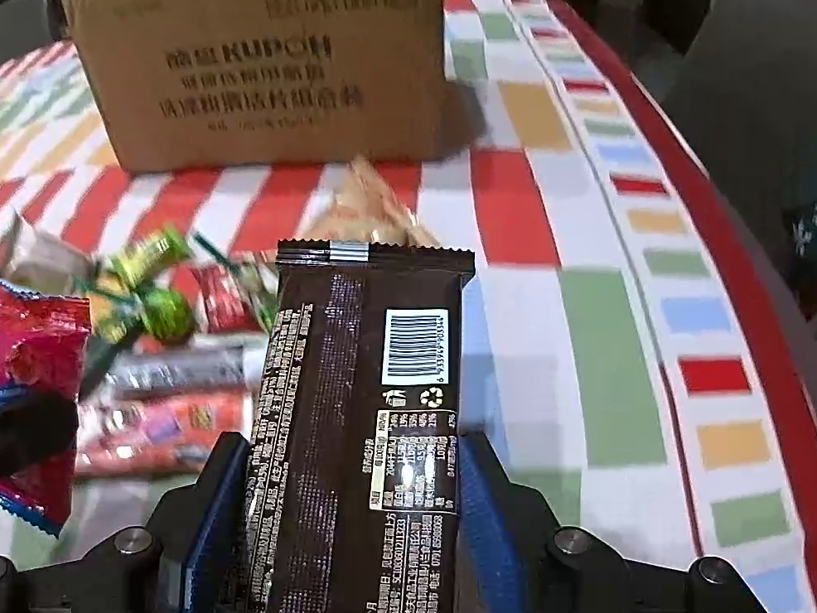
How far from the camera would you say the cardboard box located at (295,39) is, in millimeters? 254 mm
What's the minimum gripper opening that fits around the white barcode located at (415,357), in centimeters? 1.6 cm
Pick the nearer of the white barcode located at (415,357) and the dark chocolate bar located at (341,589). The dark chocolate bar
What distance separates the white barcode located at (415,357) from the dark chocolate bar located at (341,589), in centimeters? 5.8 cm
